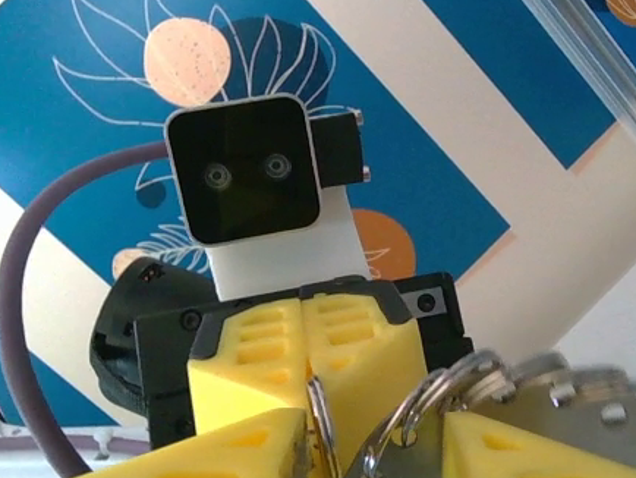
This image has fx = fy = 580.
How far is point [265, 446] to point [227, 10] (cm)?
68.3 cm
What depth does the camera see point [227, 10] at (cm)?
68.5 cm
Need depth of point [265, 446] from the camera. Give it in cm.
7.8 cm
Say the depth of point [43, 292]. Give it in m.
0.715 m
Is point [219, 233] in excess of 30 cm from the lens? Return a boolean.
false
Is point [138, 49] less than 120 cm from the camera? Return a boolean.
true
